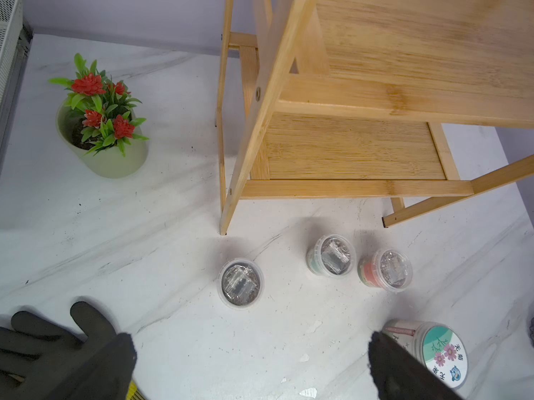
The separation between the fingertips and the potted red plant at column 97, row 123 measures 34 cm.
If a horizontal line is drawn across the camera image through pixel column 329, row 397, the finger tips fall above it.
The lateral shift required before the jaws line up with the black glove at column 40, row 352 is 28 cm left.
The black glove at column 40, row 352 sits 31 cm from the camera.
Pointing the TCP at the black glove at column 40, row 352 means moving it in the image down.
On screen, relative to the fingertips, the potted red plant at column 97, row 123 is higher.
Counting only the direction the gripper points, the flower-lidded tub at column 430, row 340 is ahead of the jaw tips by 17 cm.
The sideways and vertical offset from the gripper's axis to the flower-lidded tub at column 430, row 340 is 26 cm right and 24 cm down.
